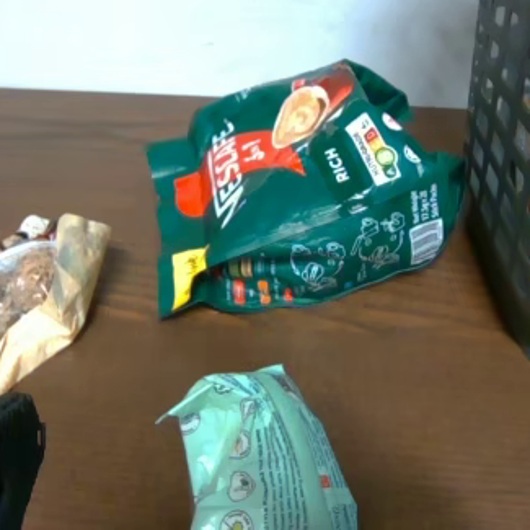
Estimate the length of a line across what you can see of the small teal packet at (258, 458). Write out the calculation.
Actual size ≈ 5.9 cm
Endpoints: (190, 480), (326, 438)
Size in pixels = √((326 - 190)² + (480 - 438)²) = 142 px
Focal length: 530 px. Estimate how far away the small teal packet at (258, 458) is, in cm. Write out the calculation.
Depth = focal length × actual size / size in pixels = 530 × 5.9 / 142 = 22.0 cm
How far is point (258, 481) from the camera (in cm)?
20.2
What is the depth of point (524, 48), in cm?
26.8
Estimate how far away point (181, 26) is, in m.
0.571
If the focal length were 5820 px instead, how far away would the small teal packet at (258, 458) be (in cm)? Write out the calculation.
Depth = focal length × actual size / size in pixels = 5820 × 5.9 / 142 = 241.8 cm
